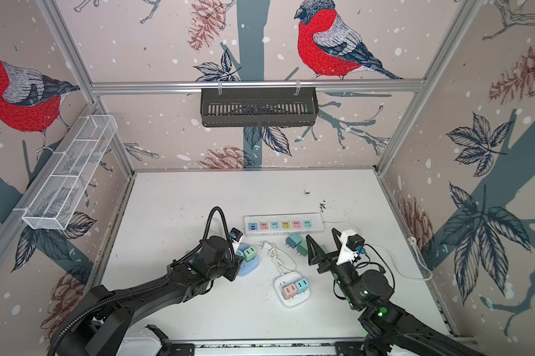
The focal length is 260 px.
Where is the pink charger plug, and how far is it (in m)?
(289, 291), 0.799 m
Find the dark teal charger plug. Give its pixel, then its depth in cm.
(293, 241), 96.4 cm
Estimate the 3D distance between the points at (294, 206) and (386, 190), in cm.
46.3
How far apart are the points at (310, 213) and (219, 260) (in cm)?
49.0
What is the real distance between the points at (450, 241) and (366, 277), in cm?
47.6
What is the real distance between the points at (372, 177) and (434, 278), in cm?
47.1
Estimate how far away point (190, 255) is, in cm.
68.8
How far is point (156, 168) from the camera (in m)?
1.265
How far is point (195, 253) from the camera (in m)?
0.683
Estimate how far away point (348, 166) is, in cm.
128.9
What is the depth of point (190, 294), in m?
0.626
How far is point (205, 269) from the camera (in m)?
0.667
